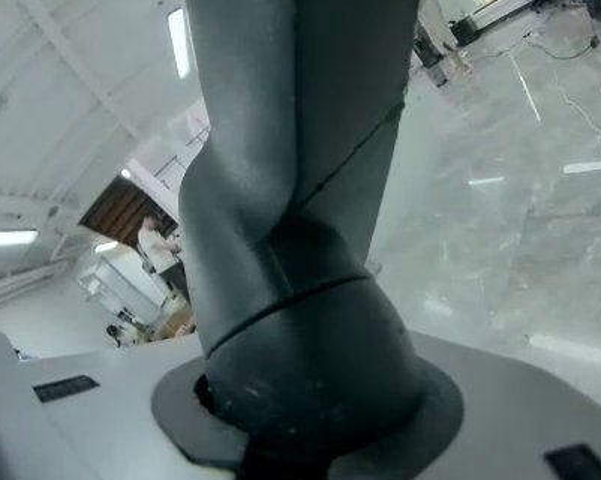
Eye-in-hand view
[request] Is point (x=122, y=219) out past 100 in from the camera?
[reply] Yes
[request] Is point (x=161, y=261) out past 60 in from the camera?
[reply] Yes
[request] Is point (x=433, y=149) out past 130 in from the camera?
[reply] No
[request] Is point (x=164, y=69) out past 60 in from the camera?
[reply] Yes
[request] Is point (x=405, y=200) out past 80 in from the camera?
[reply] No
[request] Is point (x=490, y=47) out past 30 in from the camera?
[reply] Yes
